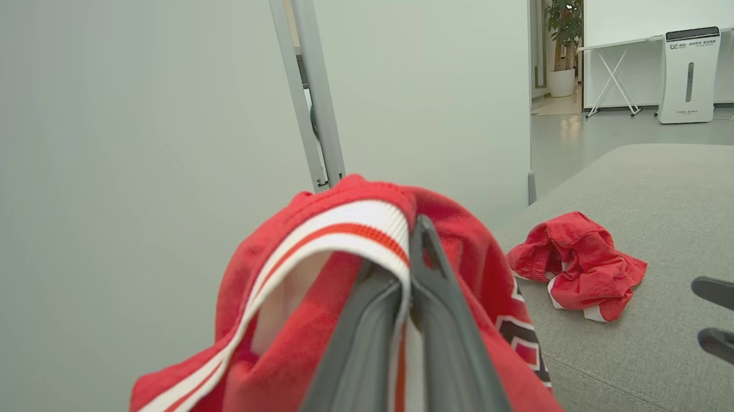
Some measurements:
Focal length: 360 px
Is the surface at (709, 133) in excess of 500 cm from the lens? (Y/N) N
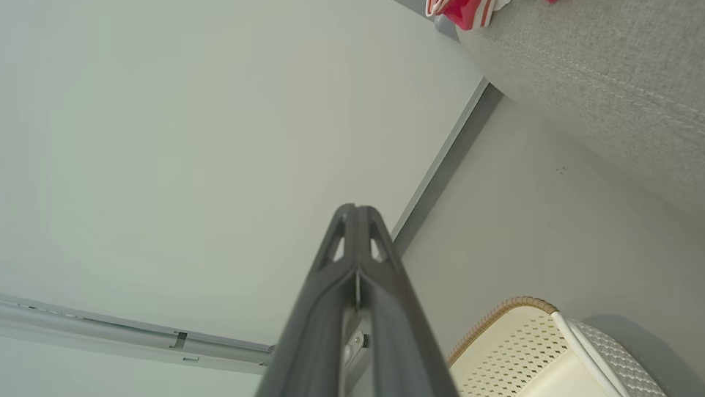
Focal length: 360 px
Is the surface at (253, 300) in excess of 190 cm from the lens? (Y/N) N
